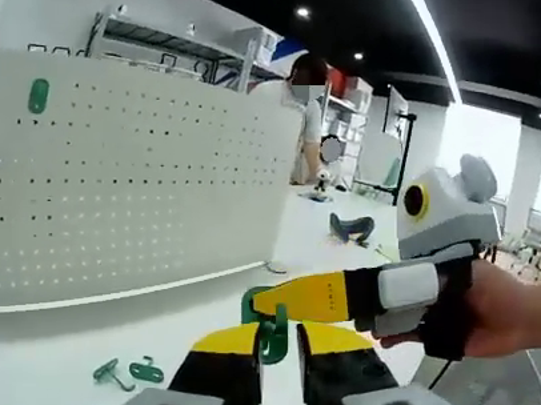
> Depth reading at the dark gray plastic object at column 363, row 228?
about 101.0 cm
